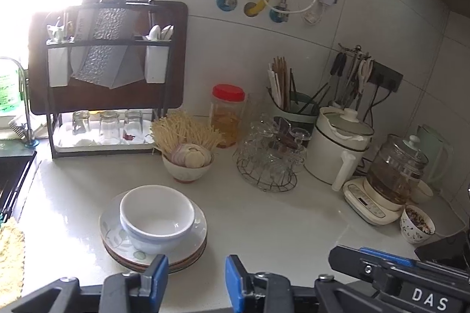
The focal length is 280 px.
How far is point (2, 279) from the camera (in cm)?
37.5
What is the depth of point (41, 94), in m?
0.62
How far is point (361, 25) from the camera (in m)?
0.72
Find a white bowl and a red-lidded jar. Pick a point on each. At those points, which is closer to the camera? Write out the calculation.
White bowl: at (182, 174), depth ≈ 61.7 cm
Red-lidded jar: at (226, 106), depth ≈ 76.0 cm
Comparison: 61.7 < 76.0
Answer: white bowl
